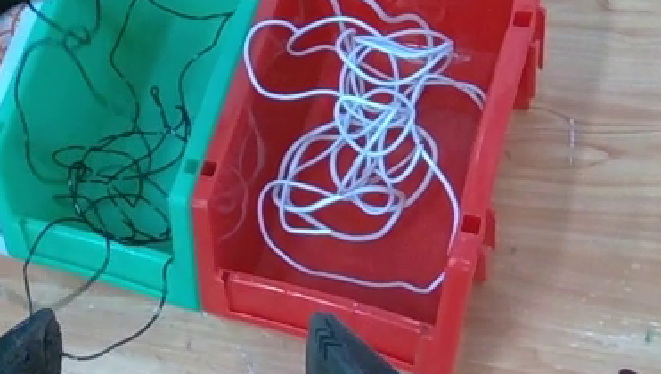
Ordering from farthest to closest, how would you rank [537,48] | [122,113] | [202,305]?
[122,113] → [202,305] → [537,48]

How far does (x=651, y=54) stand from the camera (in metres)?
0.392

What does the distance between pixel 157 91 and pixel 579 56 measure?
227 mm

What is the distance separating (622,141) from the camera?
38.0 centimetres

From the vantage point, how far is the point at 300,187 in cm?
35.8

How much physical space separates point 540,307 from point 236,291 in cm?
13.8

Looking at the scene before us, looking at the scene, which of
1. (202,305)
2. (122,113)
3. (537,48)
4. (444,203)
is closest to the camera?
(537,48)

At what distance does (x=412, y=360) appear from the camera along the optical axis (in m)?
0.332

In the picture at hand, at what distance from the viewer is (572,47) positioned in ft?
1.320

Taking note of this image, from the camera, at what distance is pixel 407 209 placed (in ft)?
1.266

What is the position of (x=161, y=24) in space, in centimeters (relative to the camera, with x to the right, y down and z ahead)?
(-10.3, -9.8, 45.8)

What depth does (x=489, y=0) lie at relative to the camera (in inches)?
14.06

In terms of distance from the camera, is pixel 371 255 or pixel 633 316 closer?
pixel 633 316

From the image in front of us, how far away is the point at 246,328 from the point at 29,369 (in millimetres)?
284

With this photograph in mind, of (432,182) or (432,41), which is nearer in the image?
(432,41)

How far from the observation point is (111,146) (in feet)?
1.438

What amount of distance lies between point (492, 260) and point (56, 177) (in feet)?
0.758

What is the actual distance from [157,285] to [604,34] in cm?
25.1

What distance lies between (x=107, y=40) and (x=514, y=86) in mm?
234

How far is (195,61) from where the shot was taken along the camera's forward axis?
0.448m

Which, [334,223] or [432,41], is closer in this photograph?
[432,41]

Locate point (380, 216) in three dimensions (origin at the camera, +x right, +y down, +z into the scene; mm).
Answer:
(23, 15, 385)

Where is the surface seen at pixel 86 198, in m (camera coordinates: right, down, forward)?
(-0.141, 0.006, 0.427)
